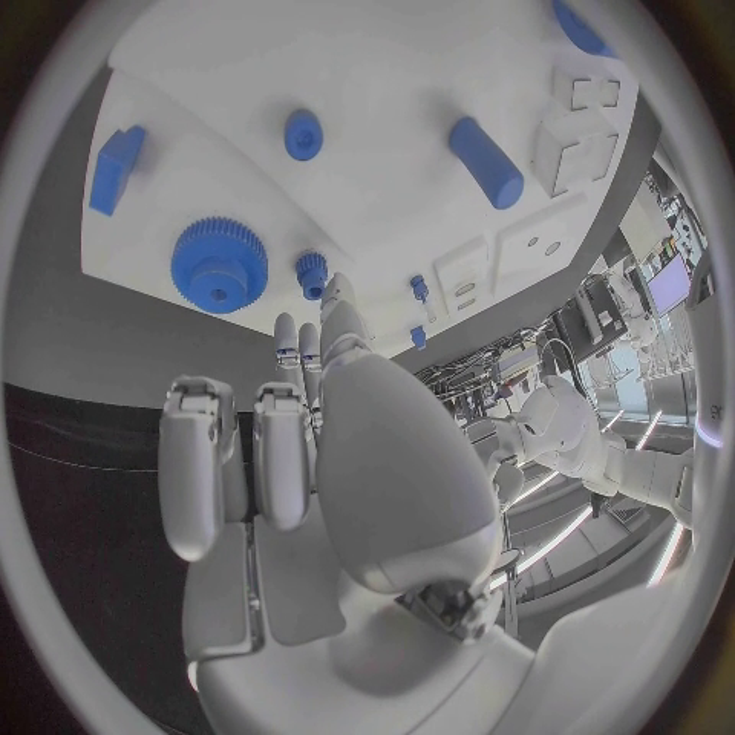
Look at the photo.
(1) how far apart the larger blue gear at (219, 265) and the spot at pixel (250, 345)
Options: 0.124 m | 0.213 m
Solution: 0.124 m
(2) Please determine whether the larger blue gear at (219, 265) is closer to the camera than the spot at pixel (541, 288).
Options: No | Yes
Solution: Yes
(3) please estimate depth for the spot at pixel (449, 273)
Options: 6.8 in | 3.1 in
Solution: 6.8 in
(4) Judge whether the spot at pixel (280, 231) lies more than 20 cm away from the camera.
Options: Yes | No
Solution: No
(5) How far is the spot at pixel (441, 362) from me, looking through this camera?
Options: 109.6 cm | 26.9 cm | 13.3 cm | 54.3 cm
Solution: 54.3 cm
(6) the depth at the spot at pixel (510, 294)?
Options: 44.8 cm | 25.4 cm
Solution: 25.4 cm
